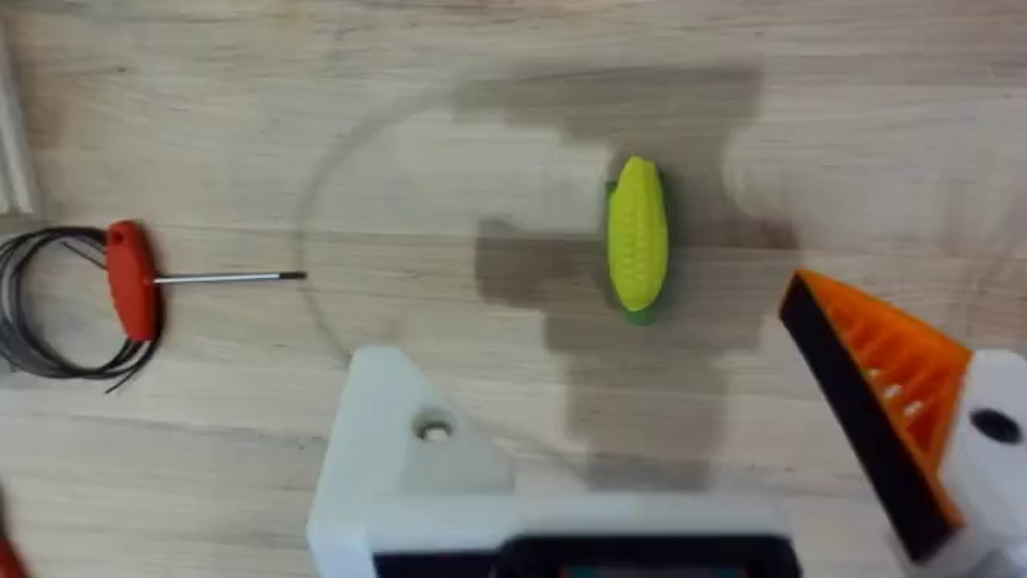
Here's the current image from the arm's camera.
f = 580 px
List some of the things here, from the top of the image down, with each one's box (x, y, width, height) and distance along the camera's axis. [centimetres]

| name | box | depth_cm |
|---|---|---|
| yellow toy corn | [607, 156, 62, 168] | 31.4 |
| red hex key screwdriver | [106, 220, 200, 122] | 37.3 |

